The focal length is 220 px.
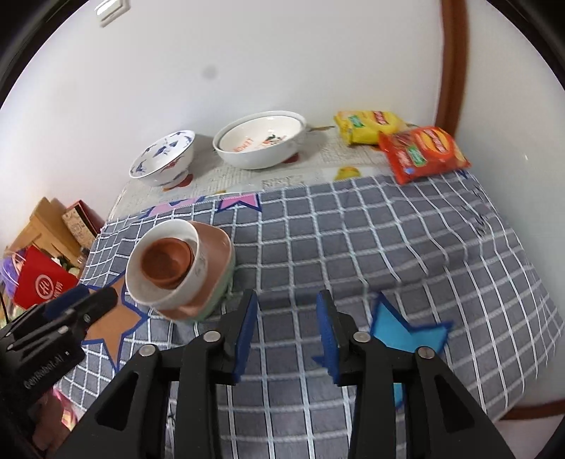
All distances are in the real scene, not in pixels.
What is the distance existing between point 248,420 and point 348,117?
559 mm

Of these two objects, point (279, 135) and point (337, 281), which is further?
point (279, 135)

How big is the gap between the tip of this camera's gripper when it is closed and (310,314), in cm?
12.8

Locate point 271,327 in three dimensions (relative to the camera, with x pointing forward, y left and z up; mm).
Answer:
(242, 18, -102)

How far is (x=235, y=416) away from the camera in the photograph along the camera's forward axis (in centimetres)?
18.2

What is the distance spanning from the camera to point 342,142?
0.45m

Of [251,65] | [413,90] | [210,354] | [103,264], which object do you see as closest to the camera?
[210,354]

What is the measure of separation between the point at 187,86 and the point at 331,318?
564mm

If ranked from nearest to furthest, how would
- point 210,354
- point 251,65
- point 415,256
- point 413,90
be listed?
1. point 210,354
2. point 415,256
3. point 251,65
4. point 413,90

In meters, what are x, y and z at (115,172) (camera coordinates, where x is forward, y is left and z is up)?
(0.514, 0.554, 0.222)

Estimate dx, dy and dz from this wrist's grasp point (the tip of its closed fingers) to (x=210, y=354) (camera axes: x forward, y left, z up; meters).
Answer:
(-0.062, 0.028, -0.004)

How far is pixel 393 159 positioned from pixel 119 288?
0.53m

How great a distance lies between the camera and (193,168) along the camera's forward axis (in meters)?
0.48

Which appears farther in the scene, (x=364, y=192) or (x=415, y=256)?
(x=364, y=192)

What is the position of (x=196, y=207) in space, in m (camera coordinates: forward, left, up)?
(0.372, 0.165, 0.062)

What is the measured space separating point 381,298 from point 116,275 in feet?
1.42

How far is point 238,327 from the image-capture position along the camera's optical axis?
81mm

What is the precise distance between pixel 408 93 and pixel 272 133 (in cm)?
40.1

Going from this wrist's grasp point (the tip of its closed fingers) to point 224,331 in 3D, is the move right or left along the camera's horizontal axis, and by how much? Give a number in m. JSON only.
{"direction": "left", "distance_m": 0.026}

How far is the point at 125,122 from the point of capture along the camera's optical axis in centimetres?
40.8

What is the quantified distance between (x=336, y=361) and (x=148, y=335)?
29.5 cm

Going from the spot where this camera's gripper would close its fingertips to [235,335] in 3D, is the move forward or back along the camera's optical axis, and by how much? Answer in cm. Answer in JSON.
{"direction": "back", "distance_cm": 5.3}

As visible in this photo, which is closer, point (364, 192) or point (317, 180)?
point (364, 192)

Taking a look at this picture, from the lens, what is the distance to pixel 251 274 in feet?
0.94

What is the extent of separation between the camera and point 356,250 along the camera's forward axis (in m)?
0.29

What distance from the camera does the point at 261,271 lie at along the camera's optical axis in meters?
0.29

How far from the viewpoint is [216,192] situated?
1.332ft
